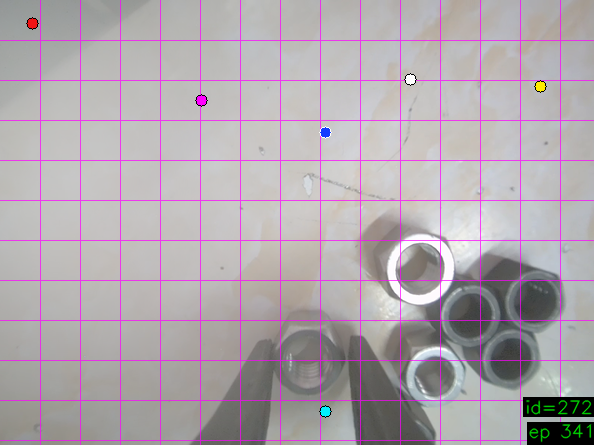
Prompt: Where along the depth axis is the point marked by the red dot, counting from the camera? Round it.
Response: 3 inches.

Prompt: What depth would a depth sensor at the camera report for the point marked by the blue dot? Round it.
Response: 4 inches.

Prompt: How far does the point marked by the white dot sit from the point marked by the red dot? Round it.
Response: 5 inches.

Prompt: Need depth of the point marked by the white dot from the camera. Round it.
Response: 3 inches.

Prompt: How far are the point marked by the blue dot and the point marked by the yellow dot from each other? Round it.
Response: 3 inches.

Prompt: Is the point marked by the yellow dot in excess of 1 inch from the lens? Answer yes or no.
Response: Yes.

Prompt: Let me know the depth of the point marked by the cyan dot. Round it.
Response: 4 inches.

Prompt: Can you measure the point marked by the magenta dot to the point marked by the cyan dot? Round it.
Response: 5 inches.

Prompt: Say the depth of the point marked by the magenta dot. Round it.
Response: 4 inches.

